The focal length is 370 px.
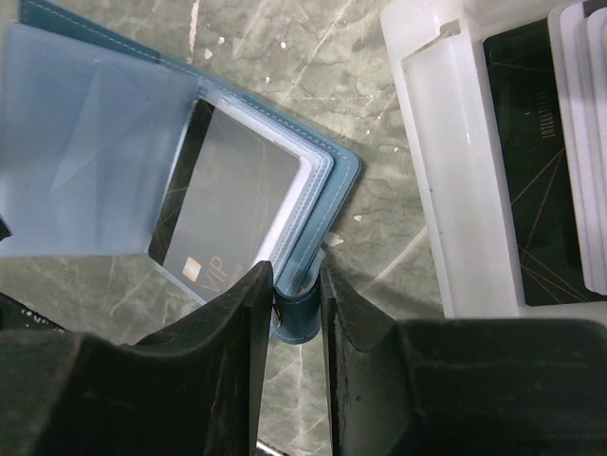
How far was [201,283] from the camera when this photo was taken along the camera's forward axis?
18.1 cm

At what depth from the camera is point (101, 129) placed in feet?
0.490

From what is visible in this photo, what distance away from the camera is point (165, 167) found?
6.70 inches

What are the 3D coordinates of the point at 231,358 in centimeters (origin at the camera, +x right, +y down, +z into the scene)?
(-1.7, 2.8, 7.8)

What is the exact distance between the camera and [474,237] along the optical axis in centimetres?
10.2

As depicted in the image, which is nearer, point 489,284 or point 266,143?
point 489,284

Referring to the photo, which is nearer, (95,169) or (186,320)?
(186,320)

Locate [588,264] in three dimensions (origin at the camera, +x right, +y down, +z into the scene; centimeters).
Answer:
(8.5, 1.2, 11.3)

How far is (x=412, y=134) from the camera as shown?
109mm

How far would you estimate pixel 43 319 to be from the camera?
0.260m

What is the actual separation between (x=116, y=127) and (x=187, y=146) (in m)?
0.029

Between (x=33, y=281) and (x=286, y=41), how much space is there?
236 millimetres

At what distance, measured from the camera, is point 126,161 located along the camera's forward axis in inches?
6.31

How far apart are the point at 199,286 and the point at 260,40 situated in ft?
0.376

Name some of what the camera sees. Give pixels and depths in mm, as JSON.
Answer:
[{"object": "white tray", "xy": [447, 171], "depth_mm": 102}]

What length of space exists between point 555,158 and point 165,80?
147 mm

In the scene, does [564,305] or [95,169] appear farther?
[95,169]

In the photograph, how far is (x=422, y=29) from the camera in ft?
0.298
